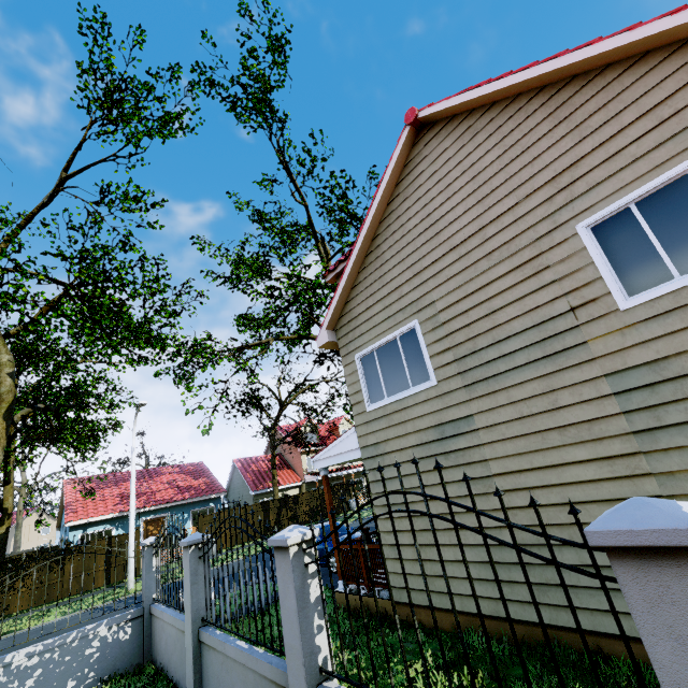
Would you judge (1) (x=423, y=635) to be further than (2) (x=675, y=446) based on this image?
Yes

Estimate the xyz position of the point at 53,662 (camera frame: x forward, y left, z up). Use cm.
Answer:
(669, 565, -620)

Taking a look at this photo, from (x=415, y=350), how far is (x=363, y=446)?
8.43 ft

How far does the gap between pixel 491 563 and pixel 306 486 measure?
34.0m

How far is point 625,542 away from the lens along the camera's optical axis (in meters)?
1.56

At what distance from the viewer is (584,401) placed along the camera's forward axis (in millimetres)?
4734

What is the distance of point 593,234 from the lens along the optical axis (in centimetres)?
486

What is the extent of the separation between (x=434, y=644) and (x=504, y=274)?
6.18 metres

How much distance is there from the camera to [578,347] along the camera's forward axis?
4.84 meters

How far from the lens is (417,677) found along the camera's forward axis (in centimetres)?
479

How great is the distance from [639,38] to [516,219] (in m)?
2.43

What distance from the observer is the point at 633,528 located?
1.54m

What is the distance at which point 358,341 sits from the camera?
8.32 m

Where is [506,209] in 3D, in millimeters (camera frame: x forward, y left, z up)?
(5777, -2735, 2266)

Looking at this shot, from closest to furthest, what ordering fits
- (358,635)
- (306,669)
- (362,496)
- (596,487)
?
(306,669)
(596,487)
(358,635)
(362,496)

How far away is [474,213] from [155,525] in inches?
1170

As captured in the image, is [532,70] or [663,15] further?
[532,70]

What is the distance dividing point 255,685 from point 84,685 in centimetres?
553

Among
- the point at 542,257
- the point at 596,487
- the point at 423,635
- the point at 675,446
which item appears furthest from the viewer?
the point at 423,635

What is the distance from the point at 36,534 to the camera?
6806 centimetres

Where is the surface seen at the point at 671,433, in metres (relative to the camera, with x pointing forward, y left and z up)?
(4.05, -3.85, -1.06)

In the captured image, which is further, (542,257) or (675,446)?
(542,257)

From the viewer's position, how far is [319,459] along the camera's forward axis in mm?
9133
